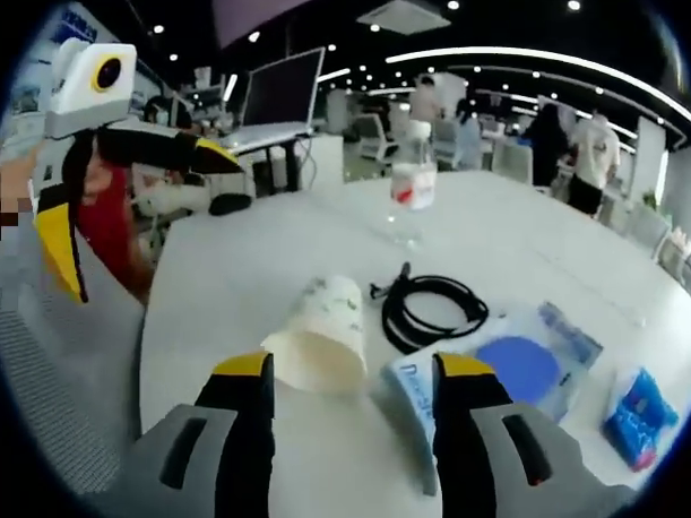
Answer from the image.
1. For the spot at (381,249) and the cup at (319,345), whose distance to the camera is larger?
Probably the spot at (381,249).
2. Depth ordering question: the spot at (243,196) in front of the spot at (191,240) relative to the camera? Reply YES or NO.
NO
3. I'd like to know which is nearer the camera: the spot at (452,196) or the spot at (430,59).
The spot at (452,196) is nearer.
4. What's the camera depth reading for the spot at (413,230)?
0.379 meters or so.
5. Looking at this photo, what's the depth of the spot at (400,74)?
3.986 meters from the camera.
